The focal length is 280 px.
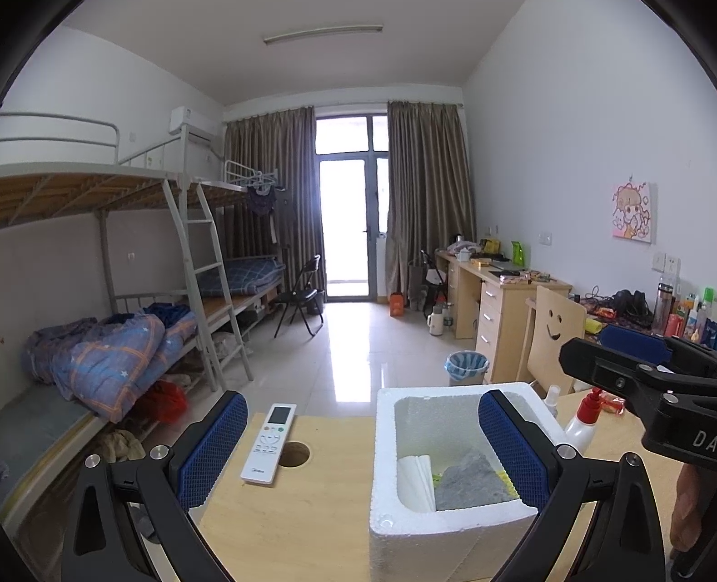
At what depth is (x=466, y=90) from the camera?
2.823m

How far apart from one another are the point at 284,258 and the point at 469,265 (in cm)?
230.5

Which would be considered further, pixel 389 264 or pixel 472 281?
pixel 389 264

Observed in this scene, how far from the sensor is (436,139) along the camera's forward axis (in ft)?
10.273

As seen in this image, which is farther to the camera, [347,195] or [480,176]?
[347,195]

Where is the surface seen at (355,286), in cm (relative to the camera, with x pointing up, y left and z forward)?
(6.4, 4.0, 380.1)

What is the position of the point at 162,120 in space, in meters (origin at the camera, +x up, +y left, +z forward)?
(1.859, 2.066, 2.017)

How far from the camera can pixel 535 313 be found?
114.3 centimetres

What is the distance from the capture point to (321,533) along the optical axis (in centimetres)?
23.5

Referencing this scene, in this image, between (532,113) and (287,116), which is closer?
(532,113)

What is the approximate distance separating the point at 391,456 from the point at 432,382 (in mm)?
1775

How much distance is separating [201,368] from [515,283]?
7.366ft

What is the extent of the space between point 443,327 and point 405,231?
1.320 meters

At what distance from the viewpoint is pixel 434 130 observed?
309.9cm

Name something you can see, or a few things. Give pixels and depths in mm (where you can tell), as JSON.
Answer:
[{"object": "wooden table", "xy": [287, 530], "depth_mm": 236}, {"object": "folded white cloth", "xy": [415, 480], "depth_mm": 225}, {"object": "bin", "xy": [466, 366]}, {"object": "white foam box", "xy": [383, 516], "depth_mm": 133}, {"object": "grey cloth", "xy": [469, 486], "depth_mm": 221}, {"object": "white remote", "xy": [268, 443], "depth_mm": 369}]

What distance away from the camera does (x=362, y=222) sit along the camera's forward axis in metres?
3.611

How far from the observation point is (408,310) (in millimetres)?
3351

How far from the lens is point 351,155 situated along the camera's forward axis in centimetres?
340.3
